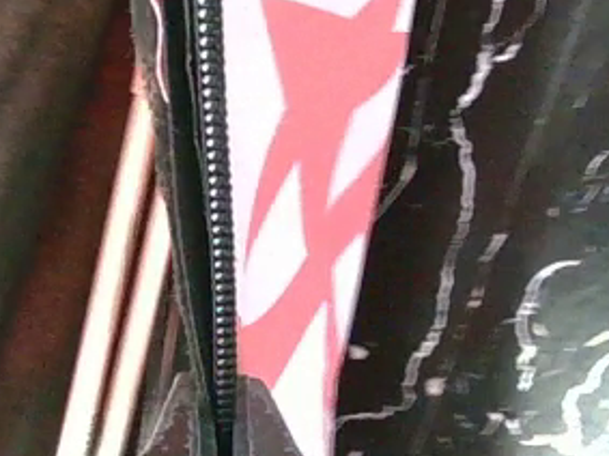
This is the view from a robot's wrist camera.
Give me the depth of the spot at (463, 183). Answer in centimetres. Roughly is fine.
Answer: Around 21 cm.
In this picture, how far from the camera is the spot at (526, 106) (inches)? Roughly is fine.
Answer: Around 8 in.
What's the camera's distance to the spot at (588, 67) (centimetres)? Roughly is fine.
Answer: Around 19 cm.
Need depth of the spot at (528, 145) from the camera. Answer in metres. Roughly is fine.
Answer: Around 0.20 m.
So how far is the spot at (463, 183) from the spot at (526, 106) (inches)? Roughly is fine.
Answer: Around 1 in.
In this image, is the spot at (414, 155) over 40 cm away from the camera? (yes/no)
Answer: No.
